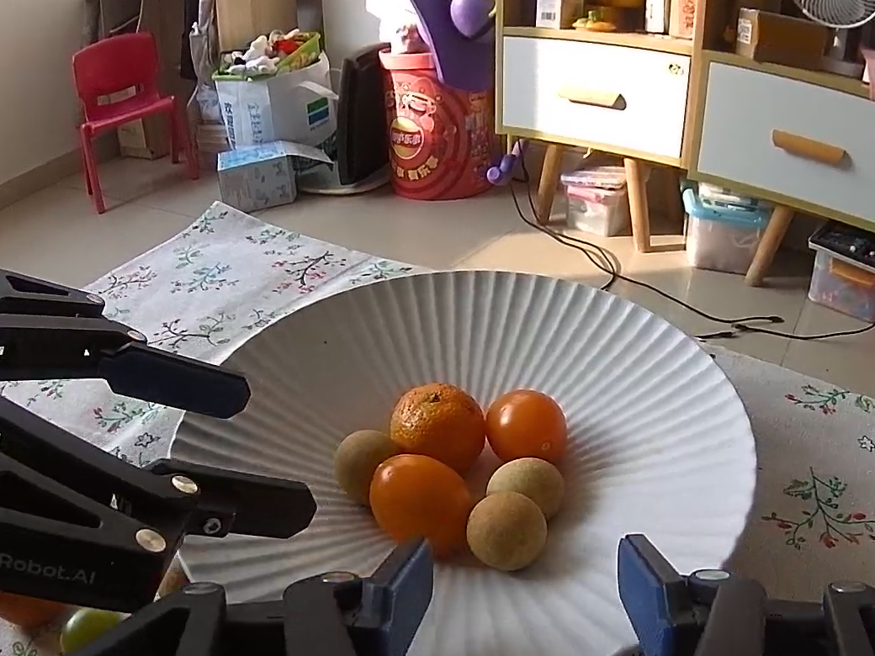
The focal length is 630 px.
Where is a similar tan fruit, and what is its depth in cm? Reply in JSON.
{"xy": [508, 528], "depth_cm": 18.6}
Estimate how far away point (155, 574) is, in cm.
11.0
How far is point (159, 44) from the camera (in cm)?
153.9
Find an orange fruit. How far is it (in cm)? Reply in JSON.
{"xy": [437, 421], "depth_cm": 22.3}
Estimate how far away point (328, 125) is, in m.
1.475
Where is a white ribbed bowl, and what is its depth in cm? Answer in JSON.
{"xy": [657, 460], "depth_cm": 22.1}
